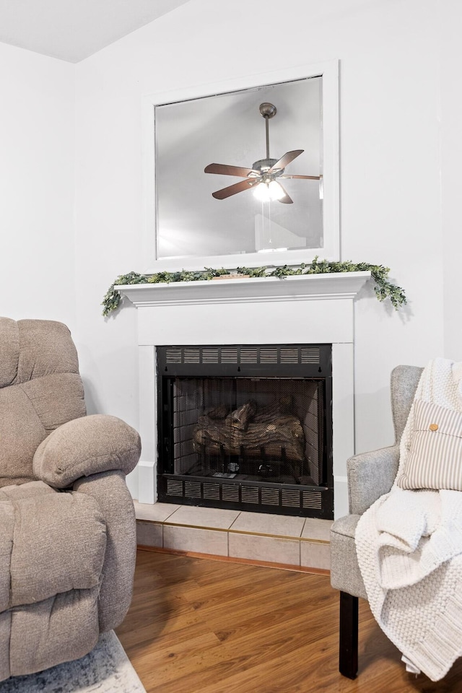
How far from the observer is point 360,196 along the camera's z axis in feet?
7.16

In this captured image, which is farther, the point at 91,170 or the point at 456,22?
the point at 91,170

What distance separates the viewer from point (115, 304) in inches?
100

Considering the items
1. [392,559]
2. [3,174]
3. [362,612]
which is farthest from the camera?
[3,174]

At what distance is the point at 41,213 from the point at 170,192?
79 centimetres

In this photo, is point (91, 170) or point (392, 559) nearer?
point (392, 559)

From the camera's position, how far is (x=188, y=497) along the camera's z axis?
2.40 m

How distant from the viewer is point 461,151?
202cm

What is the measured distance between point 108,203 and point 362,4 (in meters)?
1.64

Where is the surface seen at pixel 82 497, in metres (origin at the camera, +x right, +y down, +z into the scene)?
(-0.43, 0.44, 1.32)

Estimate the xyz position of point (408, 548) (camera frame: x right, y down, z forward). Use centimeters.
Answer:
(43, 49, 110)

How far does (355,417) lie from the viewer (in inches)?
86.1

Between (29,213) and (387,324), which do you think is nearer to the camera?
(387,324)

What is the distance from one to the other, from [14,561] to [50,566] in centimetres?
8

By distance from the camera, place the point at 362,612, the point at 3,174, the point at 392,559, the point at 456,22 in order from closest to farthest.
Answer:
1. the point at 392,559
2. the point at 362,612
3. the point at 456,22
4. the point at 3,174

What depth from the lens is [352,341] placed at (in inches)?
85.0

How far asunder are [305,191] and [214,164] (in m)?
0.49

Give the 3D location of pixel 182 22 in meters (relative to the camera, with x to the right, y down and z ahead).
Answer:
(-0.26, -1.78, 2.49)

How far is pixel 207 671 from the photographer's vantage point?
51.8 inches

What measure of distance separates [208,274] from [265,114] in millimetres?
877

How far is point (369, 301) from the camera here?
2.17m

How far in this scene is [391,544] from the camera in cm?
114

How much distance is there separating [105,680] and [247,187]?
6.94 ft
